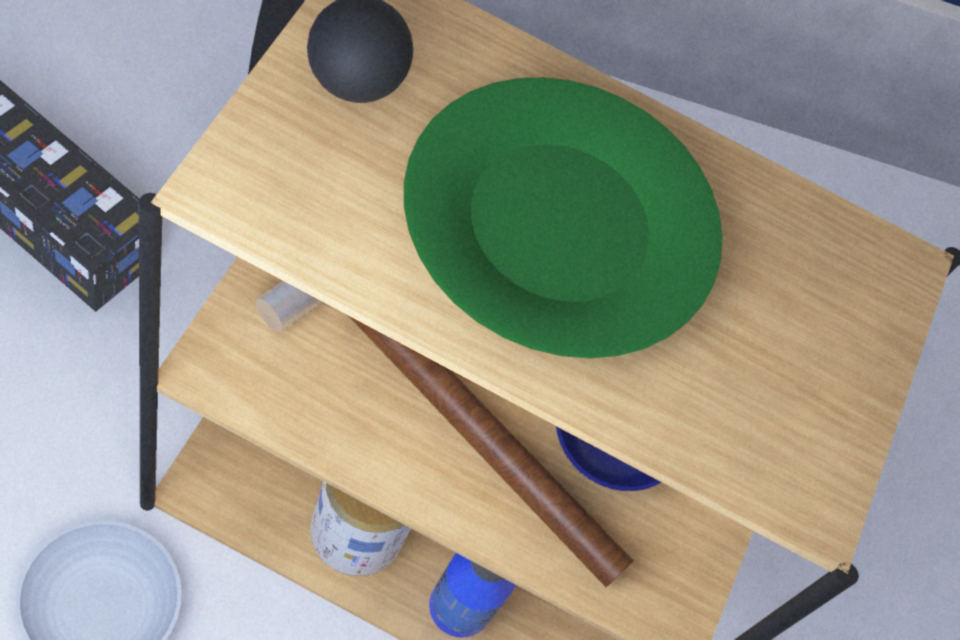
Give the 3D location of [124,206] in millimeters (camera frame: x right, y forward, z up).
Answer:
(-288, 1110, 92)

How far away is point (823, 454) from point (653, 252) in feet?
0.455

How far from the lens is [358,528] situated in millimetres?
978

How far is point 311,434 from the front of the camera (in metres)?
0.887

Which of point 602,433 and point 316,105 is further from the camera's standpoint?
point 316,105

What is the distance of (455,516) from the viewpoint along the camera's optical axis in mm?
881

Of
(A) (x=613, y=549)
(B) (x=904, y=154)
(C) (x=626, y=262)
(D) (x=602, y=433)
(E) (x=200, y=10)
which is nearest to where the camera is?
(D) (x=602, y=433)

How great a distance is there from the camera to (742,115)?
5.118 ft

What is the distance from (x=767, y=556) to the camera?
1.163m

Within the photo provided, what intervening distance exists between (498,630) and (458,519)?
0.746ft

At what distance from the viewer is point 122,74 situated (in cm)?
125.2

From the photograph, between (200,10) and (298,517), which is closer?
(298,517)

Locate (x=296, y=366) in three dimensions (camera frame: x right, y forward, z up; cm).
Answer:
(-12.1, 90.7, -3.1)

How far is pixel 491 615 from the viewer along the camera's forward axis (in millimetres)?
1026

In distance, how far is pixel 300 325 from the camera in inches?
36.30

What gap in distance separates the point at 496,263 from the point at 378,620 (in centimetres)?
43.8

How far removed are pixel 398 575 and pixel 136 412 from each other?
0.814 ft
